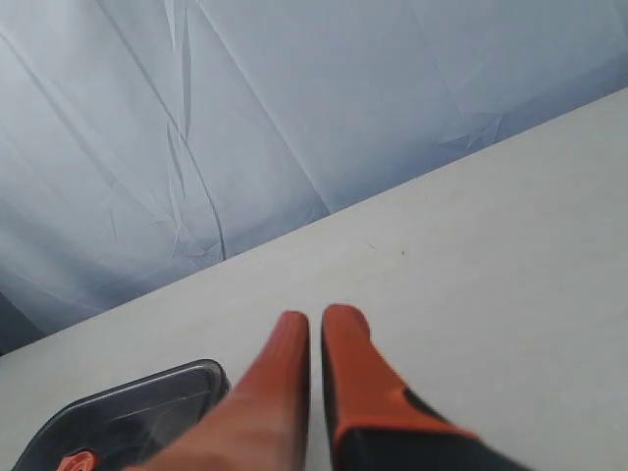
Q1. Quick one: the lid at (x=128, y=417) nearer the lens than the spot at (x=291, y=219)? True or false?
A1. true

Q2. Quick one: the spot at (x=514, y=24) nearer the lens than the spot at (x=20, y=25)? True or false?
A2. true

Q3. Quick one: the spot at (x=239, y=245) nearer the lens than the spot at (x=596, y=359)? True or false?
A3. false

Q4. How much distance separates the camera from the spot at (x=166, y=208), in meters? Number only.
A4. 0.809

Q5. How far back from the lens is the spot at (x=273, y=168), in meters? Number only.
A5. 0.739

